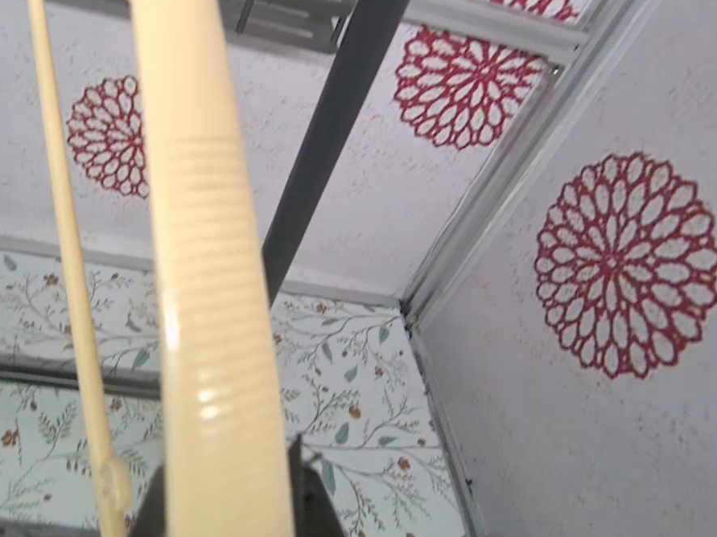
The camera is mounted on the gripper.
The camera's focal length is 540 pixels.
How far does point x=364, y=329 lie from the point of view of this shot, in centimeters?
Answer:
80.0
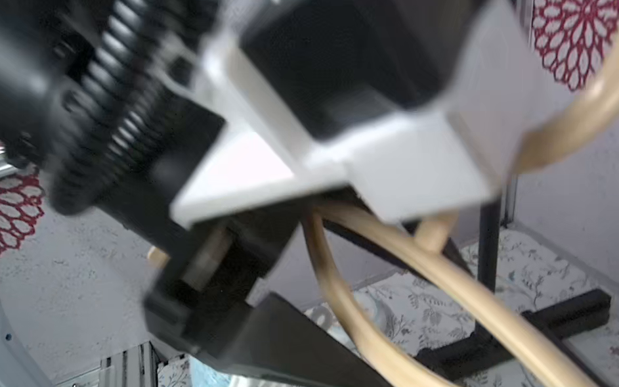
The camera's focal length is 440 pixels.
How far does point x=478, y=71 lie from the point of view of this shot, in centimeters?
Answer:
7.1
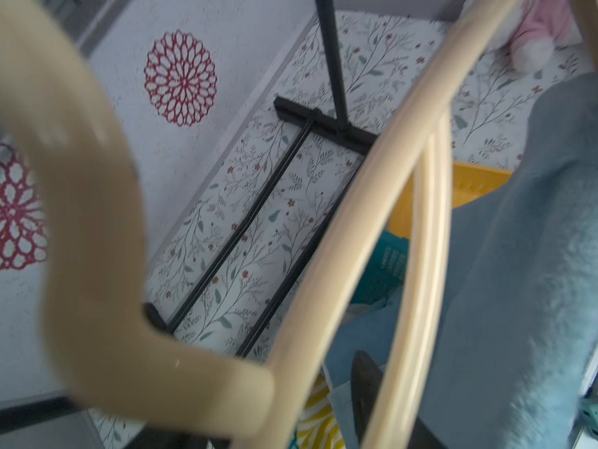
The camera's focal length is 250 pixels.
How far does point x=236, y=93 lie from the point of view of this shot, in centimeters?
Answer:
60.8
